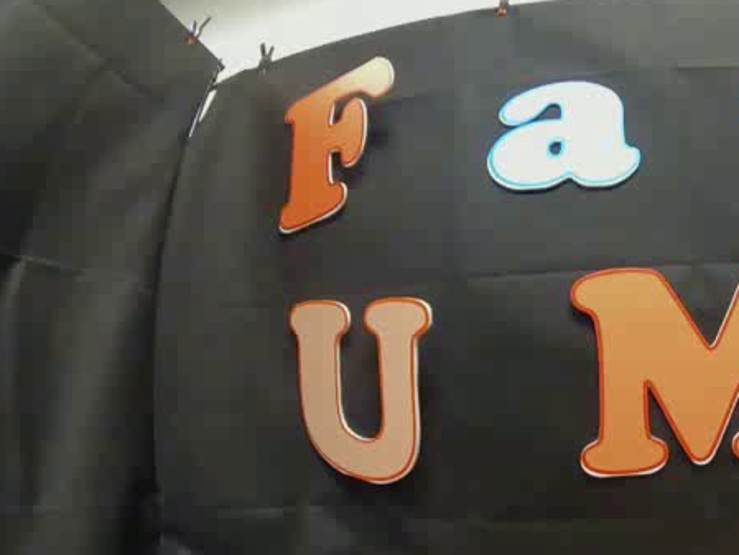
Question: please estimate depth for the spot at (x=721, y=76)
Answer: About 700 millimetres

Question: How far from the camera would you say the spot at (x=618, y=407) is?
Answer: About 643 millimetres

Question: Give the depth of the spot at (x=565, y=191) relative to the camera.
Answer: About 763 millimetres

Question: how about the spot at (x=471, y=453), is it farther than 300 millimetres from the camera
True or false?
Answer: True

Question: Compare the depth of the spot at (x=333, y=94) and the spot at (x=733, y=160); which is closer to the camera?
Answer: The spot at (x=733, y=160)

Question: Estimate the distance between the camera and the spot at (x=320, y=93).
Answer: About 1013 millimetres

